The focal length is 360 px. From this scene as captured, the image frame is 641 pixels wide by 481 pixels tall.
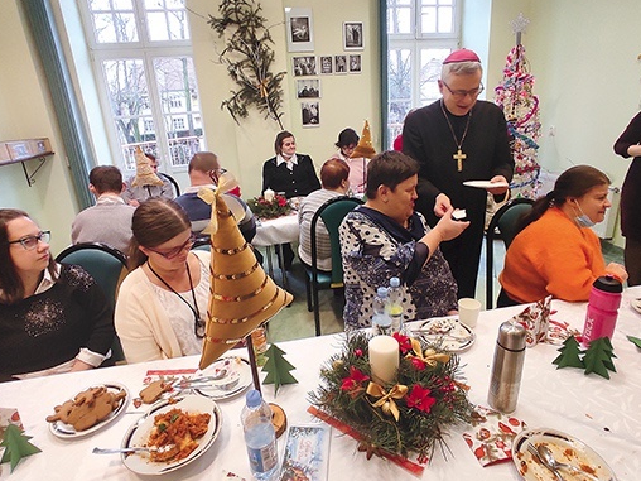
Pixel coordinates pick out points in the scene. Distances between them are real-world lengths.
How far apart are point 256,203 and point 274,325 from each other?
1.00 meters

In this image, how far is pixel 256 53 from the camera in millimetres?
4009

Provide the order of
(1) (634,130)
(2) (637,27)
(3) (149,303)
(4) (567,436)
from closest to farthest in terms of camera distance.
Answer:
1. (4) (567,436)
2. (3) (149,303)
3. (1) (634,130)
4. (2) (637,27)

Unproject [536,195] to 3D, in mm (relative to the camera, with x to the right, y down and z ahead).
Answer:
(2639, -561, 4363)

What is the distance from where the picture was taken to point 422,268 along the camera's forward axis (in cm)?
145

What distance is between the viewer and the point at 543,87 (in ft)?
14.6

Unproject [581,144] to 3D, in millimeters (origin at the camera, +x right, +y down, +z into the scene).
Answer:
(2944, -1090, 4013)

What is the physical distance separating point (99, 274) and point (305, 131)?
3399mm

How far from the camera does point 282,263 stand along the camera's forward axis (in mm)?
3259

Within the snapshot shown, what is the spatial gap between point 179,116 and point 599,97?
4.89 meters

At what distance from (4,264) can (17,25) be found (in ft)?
12.2

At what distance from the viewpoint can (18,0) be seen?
3.52 meters

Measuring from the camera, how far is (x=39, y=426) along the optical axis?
1.00 meters

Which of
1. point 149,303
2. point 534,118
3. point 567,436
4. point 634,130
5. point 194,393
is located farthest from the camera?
point 534,118

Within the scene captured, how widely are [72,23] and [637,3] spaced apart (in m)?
5.76

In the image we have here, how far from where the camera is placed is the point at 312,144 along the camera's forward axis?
15.2 ft

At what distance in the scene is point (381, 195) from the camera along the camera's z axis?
146 cm

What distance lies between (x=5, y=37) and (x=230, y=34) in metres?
2.20

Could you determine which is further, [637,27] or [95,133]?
[95,133]

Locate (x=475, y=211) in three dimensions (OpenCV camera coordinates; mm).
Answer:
(881, -169, 2046)

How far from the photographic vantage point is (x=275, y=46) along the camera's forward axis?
405 centimetres

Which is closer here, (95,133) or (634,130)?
(634,130)
